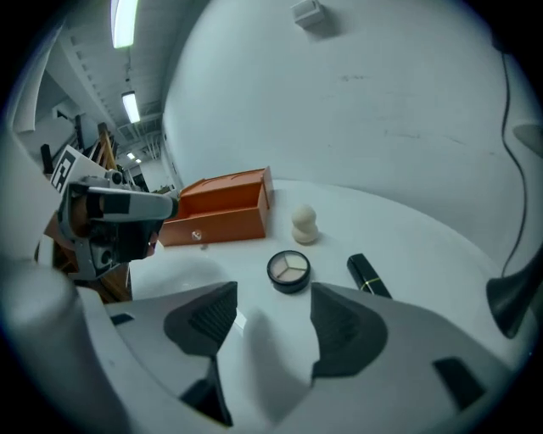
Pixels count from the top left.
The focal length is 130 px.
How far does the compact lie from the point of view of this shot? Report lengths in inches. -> It's roughly 5.0 in from the lens.
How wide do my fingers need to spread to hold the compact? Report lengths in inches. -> I'd say 1.8 in.
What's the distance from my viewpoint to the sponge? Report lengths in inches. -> 6.5 in, roughly.
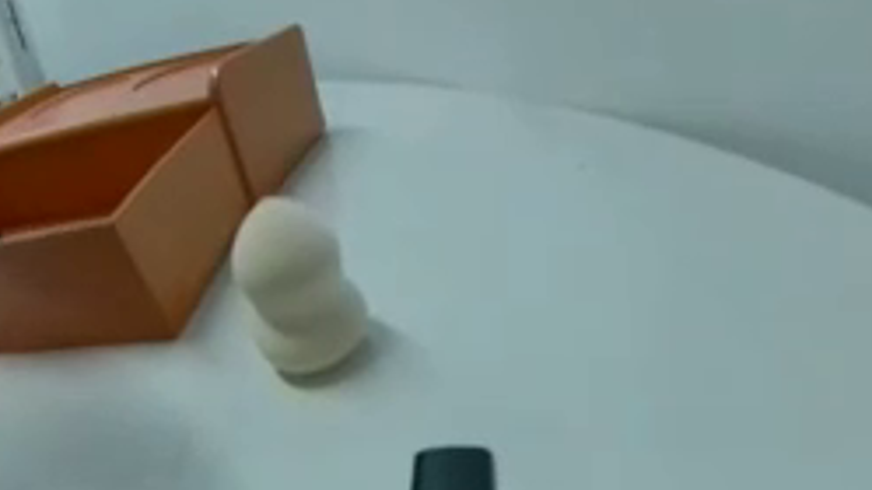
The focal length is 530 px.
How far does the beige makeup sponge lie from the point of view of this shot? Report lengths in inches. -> It's roughly 6.2 in from the lens.
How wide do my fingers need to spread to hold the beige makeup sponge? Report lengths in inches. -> I'd say 1.2 in.
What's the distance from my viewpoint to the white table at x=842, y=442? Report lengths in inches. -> 5.2 in, roughly.
